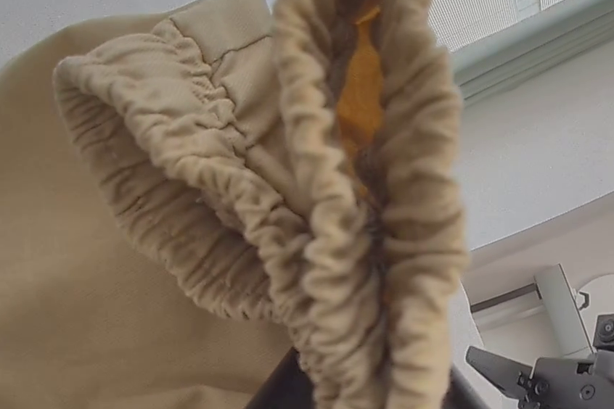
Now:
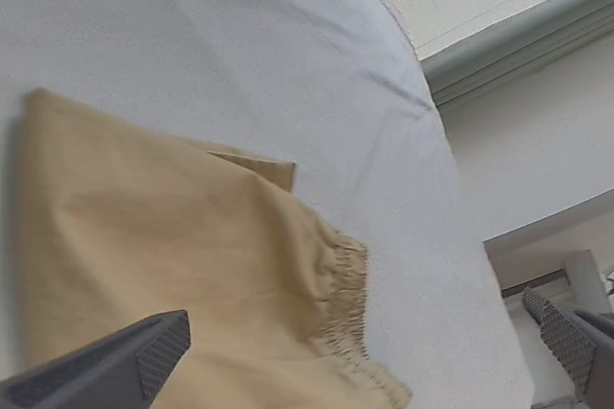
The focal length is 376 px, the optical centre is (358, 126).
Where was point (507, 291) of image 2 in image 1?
[476, 306]
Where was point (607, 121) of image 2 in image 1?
[579, 138]
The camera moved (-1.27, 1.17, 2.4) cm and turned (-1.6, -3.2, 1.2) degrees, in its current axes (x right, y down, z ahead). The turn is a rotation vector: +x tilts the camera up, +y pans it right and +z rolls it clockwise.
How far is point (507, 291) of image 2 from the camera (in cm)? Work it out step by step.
Same point in image 1: (476, 306)
Lens distortion: too large to triangulate
Depth: about 219.0 cm
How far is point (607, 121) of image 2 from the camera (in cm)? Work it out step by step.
Same point in image 1: (579, 138)
Lens distortion: too large to triangulate
Depth: about 169.0 cm
